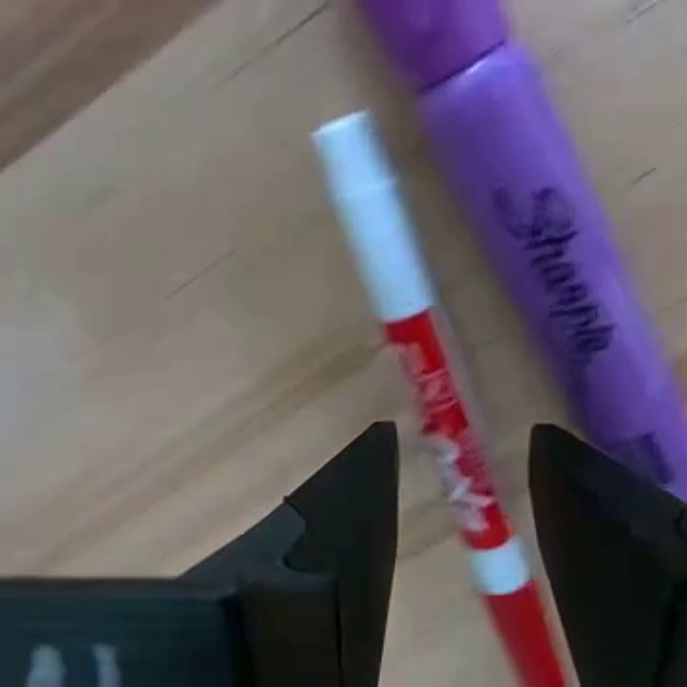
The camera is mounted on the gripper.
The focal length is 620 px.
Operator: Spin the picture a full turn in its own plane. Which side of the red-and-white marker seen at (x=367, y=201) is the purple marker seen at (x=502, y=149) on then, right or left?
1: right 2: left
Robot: 1
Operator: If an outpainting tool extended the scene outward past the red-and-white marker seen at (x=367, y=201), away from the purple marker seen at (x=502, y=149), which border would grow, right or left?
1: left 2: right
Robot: 1
